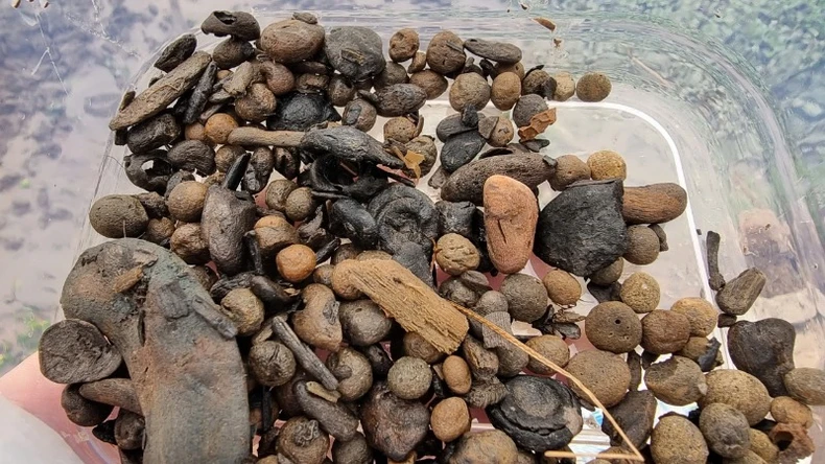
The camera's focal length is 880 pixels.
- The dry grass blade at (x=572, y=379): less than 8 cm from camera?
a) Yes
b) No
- b)
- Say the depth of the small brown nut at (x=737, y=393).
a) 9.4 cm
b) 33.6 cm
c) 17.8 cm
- c)
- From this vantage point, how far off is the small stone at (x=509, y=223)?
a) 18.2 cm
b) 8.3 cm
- a)
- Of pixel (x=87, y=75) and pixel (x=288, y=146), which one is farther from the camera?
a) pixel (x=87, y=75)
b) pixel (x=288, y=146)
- a)
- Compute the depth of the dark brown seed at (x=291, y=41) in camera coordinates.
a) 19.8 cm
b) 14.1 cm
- a)
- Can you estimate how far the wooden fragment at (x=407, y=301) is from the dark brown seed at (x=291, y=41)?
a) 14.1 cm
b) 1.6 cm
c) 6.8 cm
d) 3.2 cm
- c)
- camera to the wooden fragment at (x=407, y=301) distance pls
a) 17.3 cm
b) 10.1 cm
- a)
